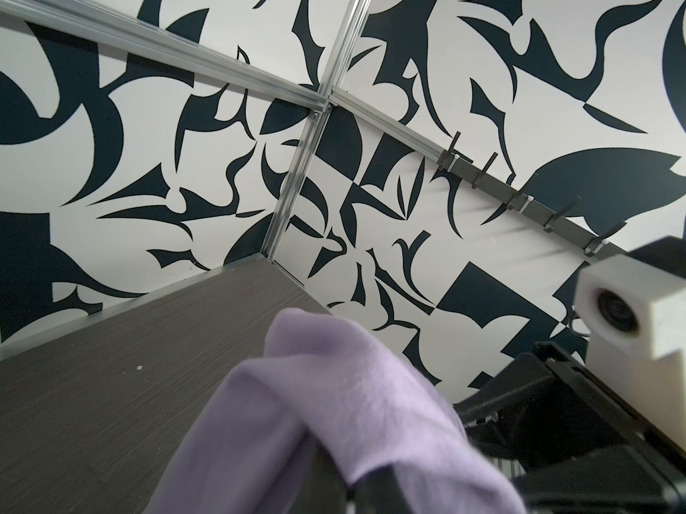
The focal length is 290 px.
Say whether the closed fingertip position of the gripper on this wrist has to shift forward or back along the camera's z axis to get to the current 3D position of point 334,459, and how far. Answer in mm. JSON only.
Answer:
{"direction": "back", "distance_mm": 29}

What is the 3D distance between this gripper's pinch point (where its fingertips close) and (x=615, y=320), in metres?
0.13

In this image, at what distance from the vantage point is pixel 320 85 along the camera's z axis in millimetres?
657

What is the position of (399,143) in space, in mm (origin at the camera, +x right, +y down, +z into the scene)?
(129, -242, 641)

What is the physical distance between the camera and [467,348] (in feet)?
2.25

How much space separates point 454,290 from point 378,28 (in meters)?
0.57

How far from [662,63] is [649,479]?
630mm

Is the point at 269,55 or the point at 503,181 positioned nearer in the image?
the point at 269,55

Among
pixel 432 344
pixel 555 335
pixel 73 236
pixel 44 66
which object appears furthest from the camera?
pixel 432 344

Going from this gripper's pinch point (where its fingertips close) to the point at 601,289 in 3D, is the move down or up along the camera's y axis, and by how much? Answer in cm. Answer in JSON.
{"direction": "up", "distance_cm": 3.3}

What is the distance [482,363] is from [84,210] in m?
0.80

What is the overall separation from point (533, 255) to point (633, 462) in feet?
1.78

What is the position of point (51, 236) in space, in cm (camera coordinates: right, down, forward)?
(-39.2, -2.6, 38.8)

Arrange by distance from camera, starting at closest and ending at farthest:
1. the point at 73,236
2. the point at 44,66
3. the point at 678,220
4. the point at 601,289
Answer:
the point at 601,289
the point at 44,66
the point at 73,236
the point at 678,220

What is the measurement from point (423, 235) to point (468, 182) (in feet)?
0.49

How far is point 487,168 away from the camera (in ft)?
1.84

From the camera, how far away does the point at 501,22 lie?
1.692ft

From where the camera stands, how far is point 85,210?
0.40 m

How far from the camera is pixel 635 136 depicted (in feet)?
1.56

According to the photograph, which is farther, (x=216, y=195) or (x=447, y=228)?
(x=447, y=228)

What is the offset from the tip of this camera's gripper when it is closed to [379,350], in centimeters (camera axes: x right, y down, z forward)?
(1.1, -2.1, -0.8)

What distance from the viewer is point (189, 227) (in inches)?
22.75

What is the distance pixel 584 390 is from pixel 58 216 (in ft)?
1.86

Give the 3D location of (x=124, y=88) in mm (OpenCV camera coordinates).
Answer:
(-279, -201, 360)

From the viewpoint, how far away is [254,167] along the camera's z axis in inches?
25.13

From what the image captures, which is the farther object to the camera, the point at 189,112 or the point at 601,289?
the point at 189,112

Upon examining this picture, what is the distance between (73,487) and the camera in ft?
1.08
